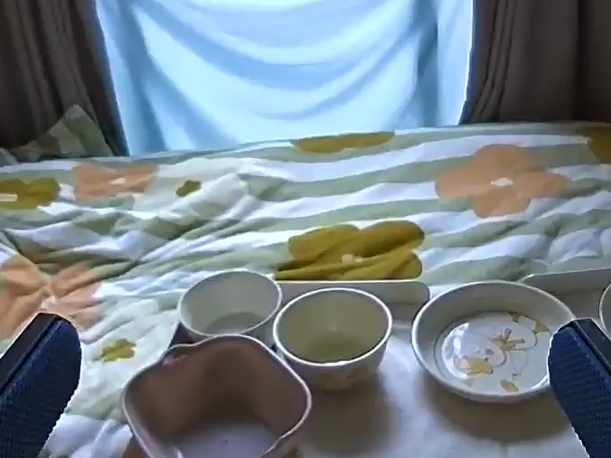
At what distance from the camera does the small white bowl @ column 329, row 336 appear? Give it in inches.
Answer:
Maybe 23.0 in.
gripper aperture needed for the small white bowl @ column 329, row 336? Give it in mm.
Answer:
My estimate is 119 mm.
